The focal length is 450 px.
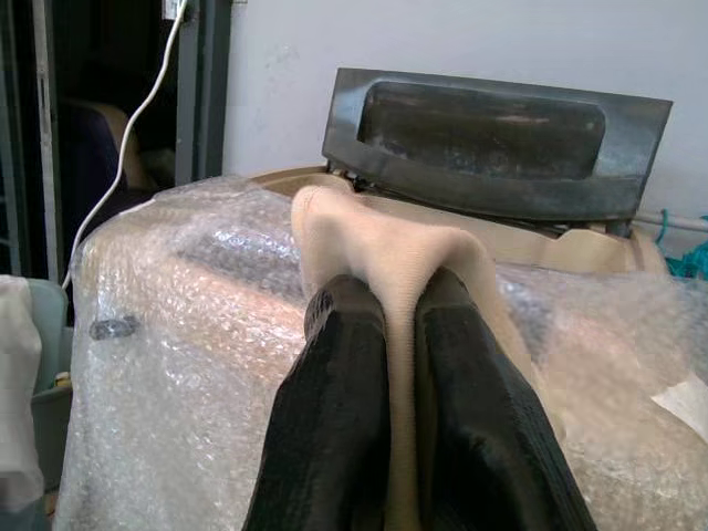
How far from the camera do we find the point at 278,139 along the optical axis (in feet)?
2.999

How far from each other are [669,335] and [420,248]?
0.286 m

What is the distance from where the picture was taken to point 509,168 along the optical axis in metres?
0.592

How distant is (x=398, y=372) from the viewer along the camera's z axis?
7.0 centimetres

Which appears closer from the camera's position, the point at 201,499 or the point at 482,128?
the point at 201,499

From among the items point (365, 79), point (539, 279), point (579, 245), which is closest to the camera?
point (539, 279)

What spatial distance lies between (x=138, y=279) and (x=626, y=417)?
371 millimetres

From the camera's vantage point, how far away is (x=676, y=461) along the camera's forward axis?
24.0cm

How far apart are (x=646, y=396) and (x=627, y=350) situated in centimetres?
2.9

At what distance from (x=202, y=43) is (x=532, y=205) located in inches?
28.50

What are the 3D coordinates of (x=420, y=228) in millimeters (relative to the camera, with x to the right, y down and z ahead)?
(14, -6, 91)

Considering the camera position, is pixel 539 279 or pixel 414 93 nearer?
pixel 539 279

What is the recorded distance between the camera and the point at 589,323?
28.6cm

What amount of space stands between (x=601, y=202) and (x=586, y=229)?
3.7 cm

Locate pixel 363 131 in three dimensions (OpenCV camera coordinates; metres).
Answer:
(0.015, -0.197, 0.682)

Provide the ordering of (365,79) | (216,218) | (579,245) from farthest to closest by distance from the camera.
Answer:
(365,79)
(579,245)
(216,218)

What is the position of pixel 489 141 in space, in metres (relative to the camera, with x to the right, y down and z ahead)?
(0.181, -0.159, 0.596)

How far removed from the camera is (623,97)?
52.5 cm

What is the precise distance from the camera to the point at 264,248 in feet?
1.247

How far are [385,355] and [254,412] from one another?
11.14 inches

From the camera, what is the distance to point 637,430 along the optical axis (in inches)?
9.63

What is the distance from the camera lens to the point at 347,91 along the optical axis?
0.682 metres
